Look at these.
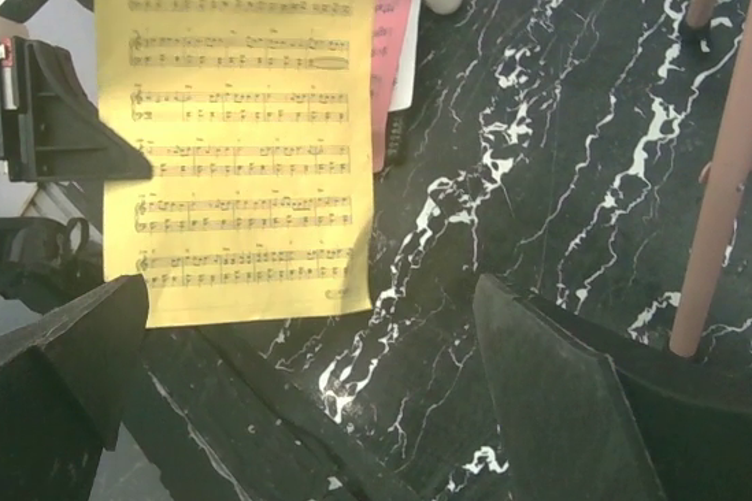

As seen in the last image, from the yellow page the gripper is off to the right.
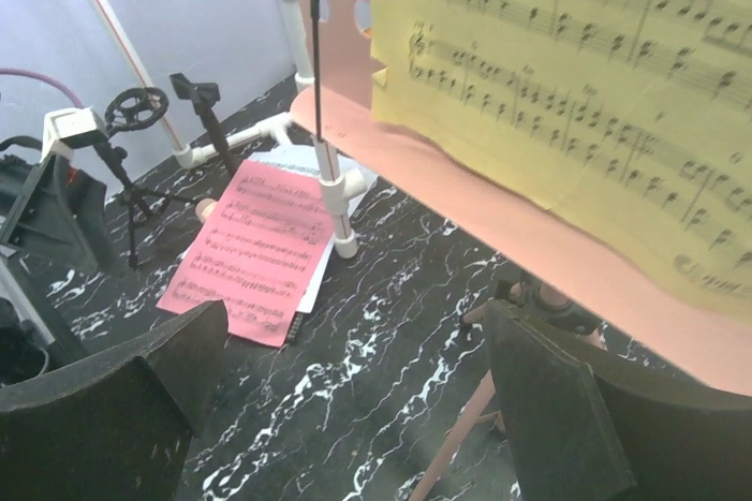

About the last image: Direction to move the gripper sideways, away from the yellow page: left.
